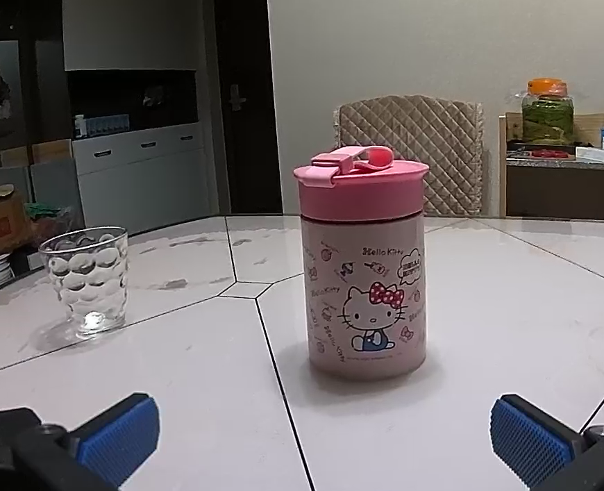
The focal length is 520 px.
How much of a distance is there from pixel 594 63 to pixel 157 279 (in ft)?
4.271

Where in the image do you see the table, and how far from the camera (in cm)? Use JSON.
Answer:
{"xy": [496, 364], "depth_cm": 33.4}

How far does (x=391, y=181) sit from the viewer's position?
303 millimetres

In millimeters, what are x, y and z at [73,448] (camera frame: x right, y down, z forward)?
(-46, 39, 89)

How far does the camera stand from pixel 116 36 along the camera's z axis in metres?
2.502

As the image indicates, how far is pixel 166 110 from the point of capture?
317.4 cm

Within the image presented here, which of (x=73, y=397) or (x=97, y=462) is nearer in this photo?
(x=97, y=462)

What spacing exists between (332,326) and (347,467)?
10.2 cm

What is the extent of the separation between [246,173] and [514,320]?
10.182 ft

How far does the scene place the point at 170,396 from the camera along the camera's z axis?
332mm

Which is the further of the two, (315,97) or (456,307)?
(315,97)

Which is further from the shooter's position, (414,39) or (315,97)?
(315,97)

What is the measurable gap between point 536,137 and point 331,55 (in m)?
0.671

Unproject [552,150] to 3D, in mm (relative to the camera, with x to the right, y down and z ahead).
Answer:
(604, -239, 1143)

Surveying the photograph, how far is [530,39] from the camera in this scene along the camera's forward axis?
1.286 m

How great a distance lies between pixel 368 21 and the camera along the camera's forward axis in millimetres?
1461

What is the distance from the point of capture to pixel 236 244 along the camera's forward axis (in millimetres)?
713

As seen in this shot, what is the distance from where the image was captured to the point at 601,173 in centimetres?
122.1
